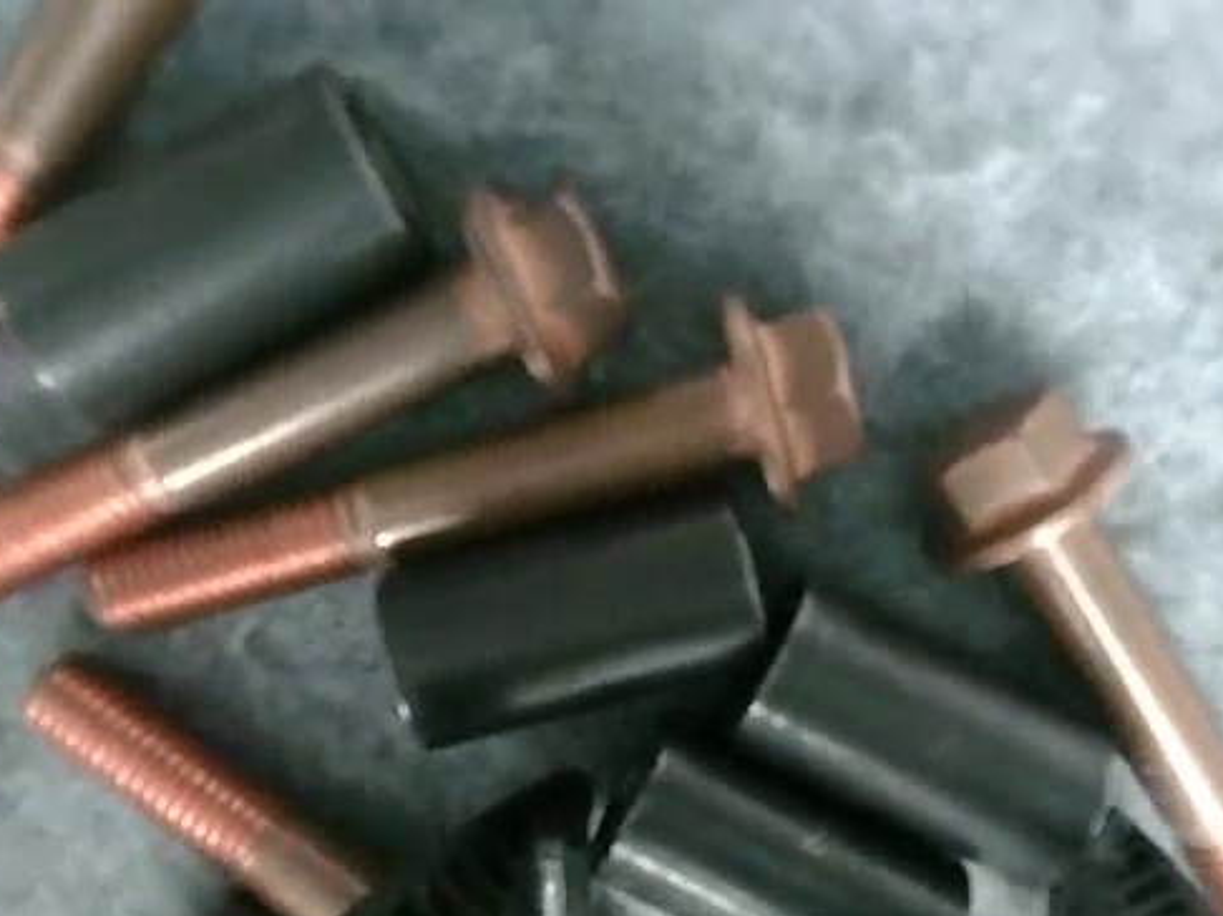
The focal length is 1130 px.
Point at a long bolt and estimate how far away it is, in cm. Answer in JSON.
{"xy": [537, 295], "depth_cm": 9.4}
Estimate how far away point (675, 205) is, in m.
0.103
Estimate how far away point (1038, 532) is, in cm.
9.4
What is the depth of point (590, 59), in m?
0.101
